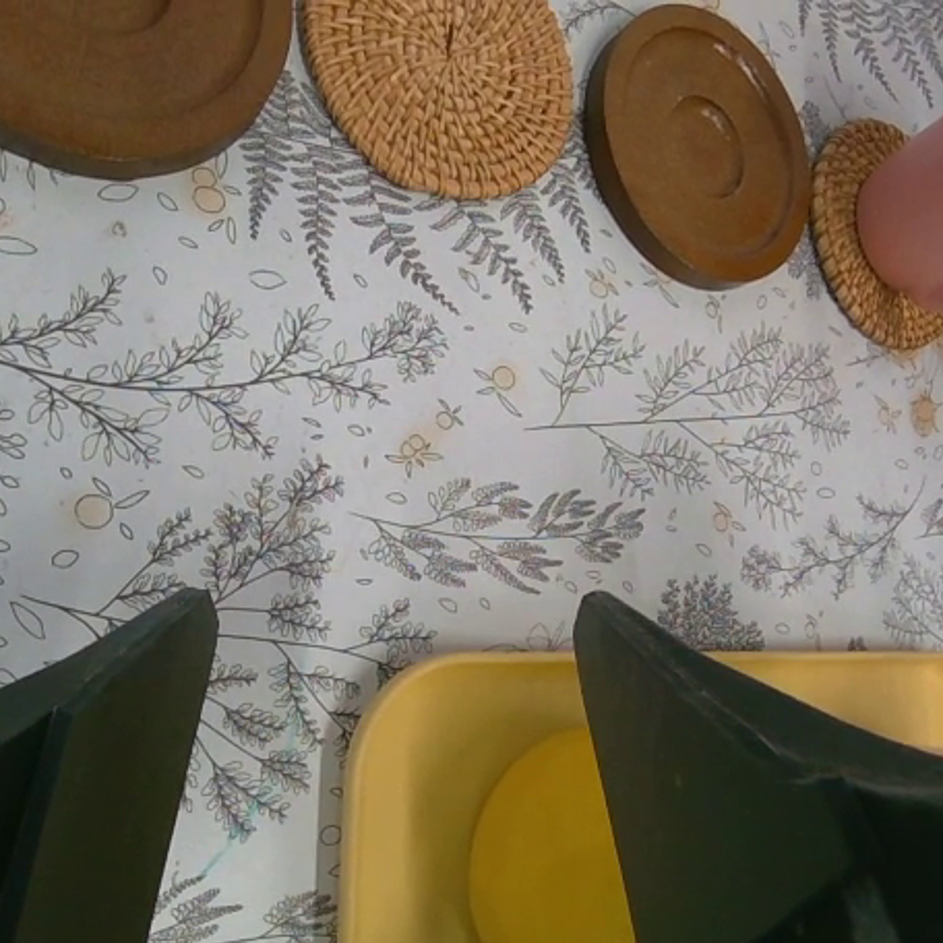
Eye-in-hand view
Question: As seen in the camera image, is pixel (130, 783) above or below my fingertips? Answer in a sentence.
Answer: In the camera image, pixel (130, 783) is below the fingertips.

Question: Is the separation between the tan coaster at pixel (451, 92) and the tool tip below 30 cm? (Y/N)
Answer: Y

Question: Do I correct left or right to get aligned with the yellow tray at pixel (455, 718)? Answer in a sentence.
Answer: Relative to my fingers, the yellow tray at pixel (455, 718) is on my right.

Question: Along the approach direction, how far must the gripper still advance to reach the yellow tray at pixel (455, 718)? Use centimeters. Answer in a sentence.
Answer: Looking down the gripper's axis, the fingertips are behind the yellow tray at pixel (455, 718) by 2.5 cm.

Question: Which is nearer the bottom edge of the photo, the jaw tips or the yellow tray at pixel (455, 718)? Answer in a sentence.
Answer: The yellow tray at pixel (455, 718) is nearer the bottom of the photo than the jaw tips.

